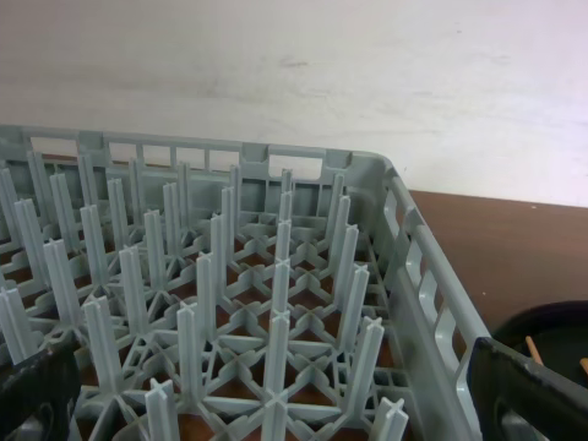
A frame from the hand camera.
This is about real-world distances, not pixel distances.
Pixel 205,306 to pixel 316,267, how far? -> 15.3 cm.
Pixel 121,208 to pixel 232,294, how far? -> 15.2 cm.
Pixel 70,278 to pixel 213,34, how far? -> 40.0 cm.
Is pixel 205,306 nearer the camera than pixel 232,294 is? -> Yep.
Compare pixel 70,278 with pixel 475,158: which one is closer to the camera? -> Pixel 70,278.
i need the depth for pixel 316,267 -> 41.2 cm.
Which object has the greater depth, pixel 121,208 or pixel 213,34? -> Pixel 213,34.
